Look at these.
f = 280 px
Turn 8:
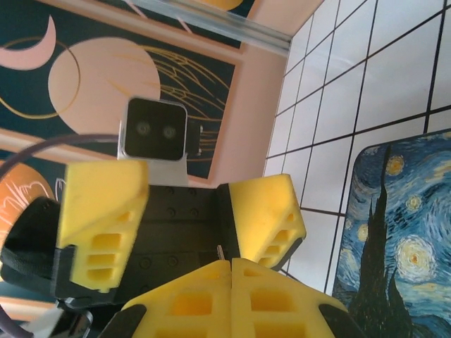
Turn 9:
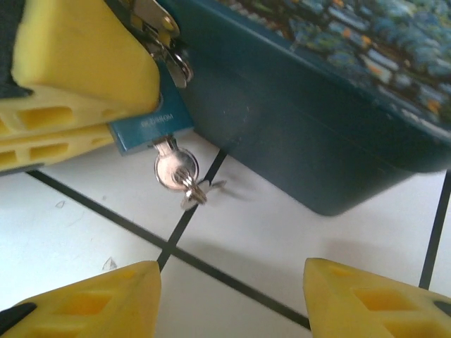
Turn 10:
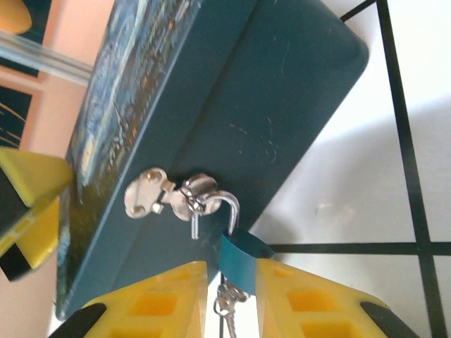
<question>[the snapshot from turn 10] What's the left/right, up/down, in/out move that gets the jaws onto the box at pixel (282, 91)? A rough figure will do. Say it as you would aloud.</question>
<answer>right by two centimetres, up by five centimetres and forward by four centimetres</answer>
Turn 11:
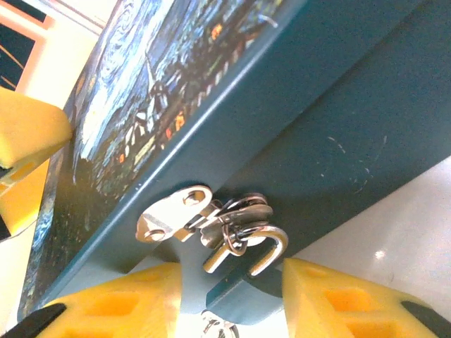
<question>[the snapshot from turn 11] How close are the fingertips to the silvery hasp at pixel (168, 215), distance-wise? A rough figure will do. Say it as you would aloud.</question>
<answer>four centimetres</answer>
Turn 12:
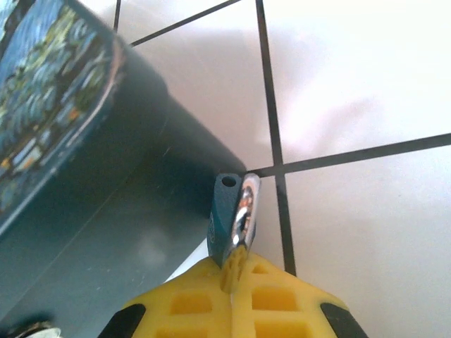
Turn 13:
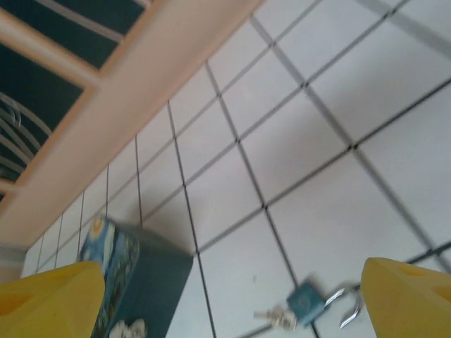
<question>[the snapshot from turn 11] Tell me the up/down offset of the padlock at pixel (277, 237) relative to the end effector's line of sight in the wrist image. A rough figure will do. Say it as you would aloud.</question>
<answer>up by two centimetres</answer>
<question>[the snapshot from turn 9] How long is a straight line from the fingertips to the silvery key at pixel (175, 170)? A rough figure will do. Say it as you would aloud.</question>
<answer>four centimetres</answer>
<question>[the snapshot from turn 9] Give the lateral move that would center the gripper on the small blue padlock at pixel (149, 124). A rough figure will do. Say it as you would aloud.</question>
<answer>left by two centimetres</answer>
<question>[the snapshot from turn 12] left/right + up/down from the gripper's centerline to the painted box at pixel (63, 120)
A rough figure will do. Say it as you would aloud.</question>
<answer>left by three centimetres and up by six centimetres</answer>
